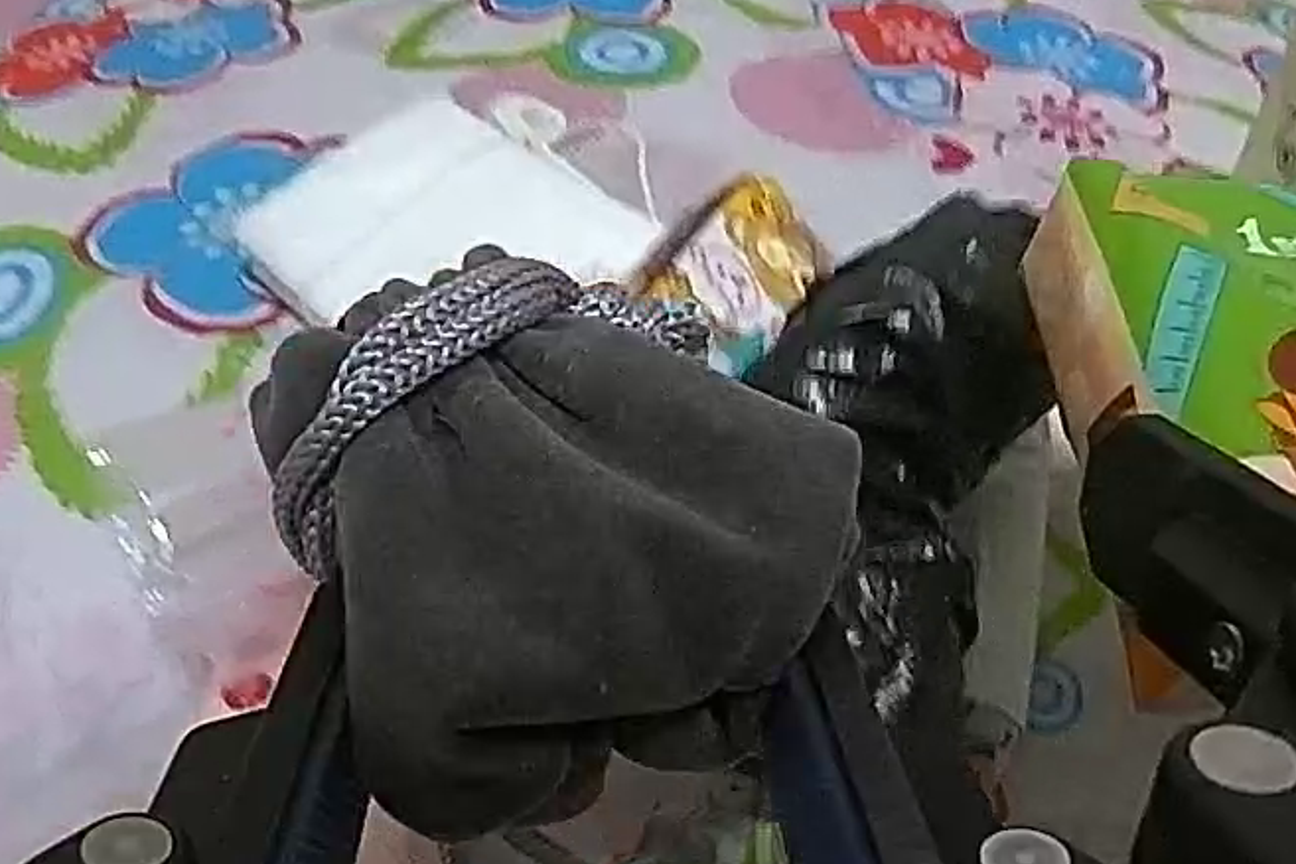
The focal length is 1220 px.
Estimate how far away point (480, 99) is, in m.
0.359
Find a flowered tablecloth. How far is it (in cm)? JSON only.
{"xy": [158, 192], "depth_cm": 32.4}
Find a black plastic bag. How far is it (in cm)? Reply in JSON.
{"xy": [918, 330], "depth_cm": 18.8}
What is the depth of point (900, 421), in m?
0.178
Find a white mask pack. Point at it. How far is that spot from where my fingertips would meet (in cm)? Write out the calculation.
Where the fingertips would meet: at (562, 625), depth ~ 13.1 cm
White mask pack: at (444, 212), depth ~ 26.8 cm
Ahead = object depth - fingertip depth = 26.8 - 13.1 = 13.7 cm
Right of the fingertips ~ -2.6 cm
Down from the fingertips ~ -5.6 cm
Distance = sqrt(ahead**2 + right**2 + down**2) = sqrt(13.7**2 + (-2.6)**2 + (-5.6)**2) = 15.0 cm
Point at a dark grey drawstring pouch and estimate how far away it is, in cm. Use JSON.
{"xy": [582, 529], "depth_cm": 10.2}
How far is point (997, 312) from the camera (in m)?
0.194
